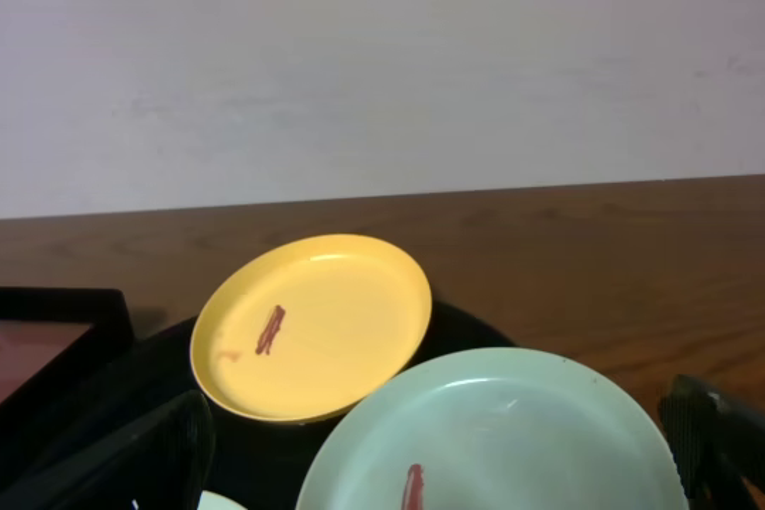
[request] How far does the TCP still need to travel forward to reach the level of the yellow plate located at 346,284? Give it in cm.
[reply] 27.2 cm
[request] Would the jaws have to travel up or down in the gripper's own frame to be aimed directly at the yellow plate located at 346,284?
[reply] Down
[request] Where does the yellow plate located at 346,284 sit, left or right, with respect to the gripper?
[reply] Left
